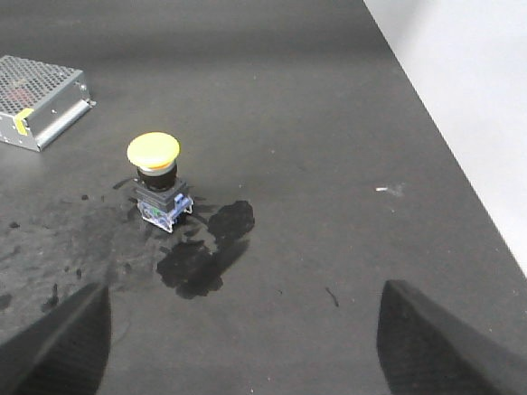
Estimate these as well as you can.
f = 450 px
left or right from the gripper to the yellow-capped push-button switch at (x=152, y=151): left
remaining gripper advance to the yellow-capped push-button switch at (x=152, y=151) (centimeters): 22.4
